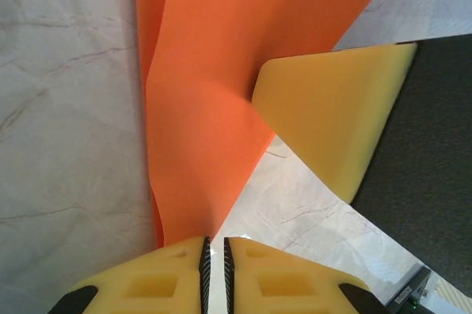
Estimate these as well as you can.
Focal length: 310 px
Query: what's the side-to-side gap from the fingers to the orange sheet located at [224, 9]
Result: Should be 0.2 centimetres right.
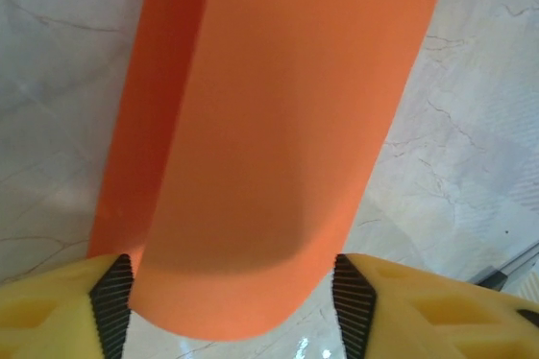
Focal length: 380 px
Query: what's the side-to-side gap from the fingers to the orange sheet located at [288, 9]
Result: Should be 1.3 centimetres right.
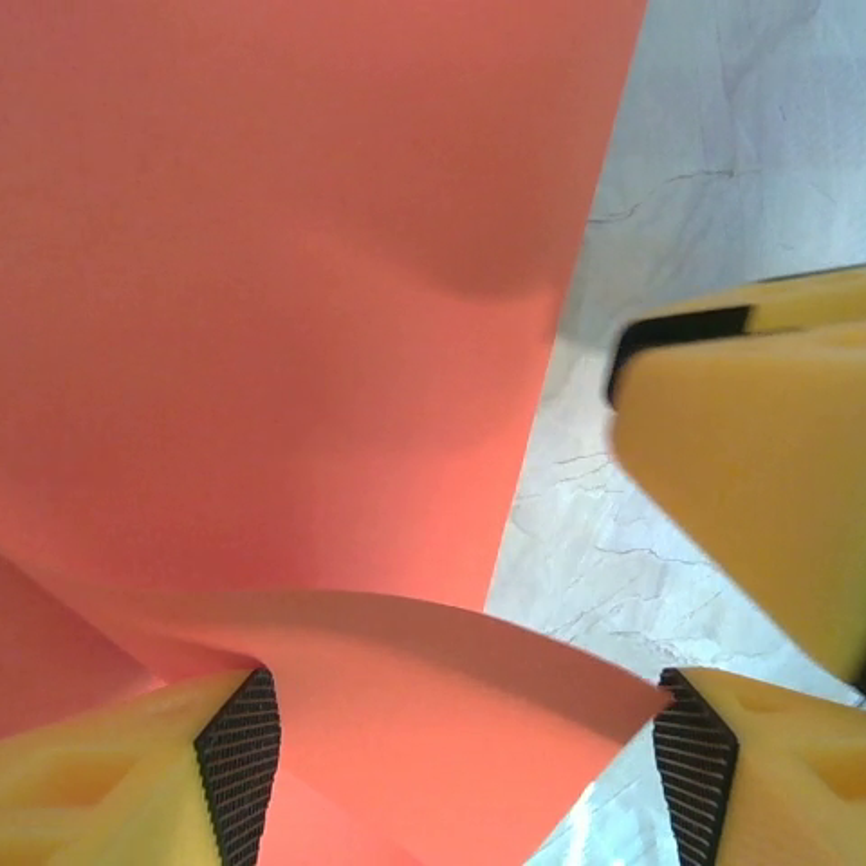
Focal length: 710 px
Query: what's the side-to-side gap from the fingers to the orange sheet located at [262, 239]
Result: Should be 2.5 centimetres left.
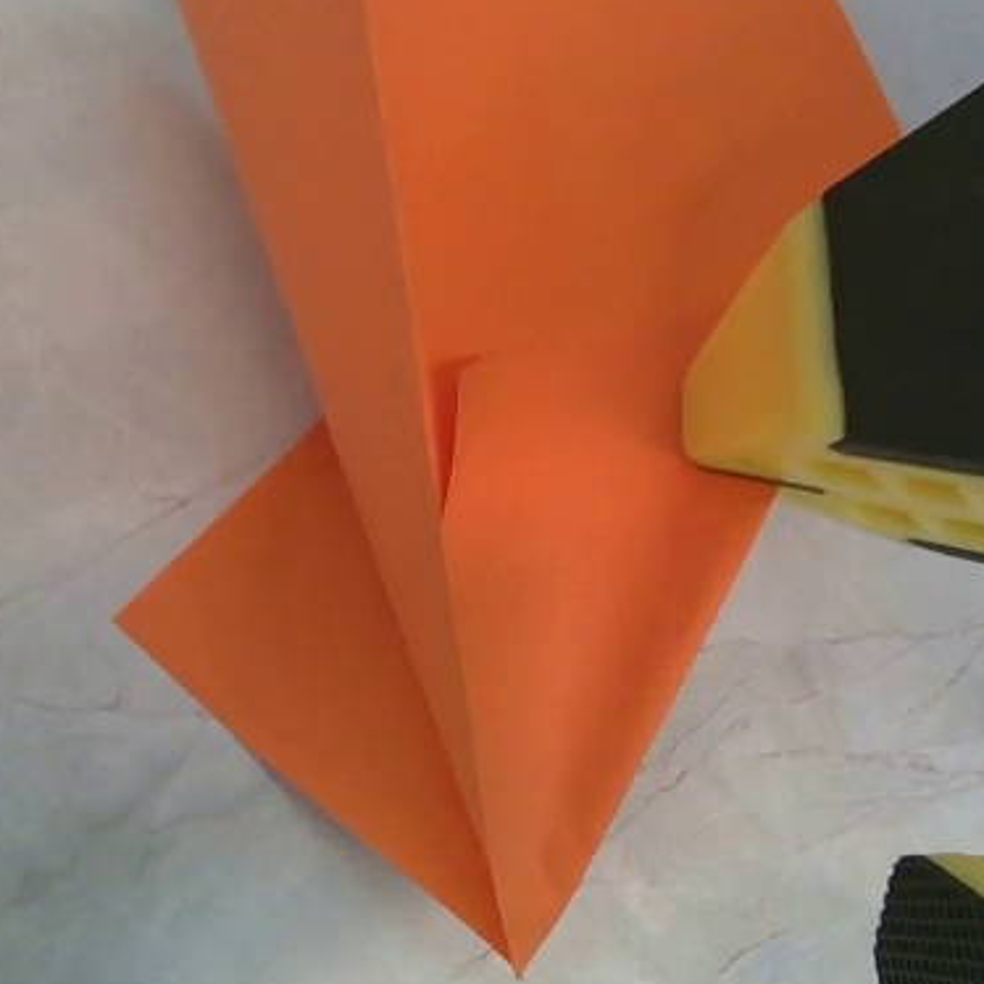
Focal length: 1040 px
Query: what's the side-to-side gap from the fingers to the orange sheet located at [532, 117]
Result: Should be 2.2 centimetres right.
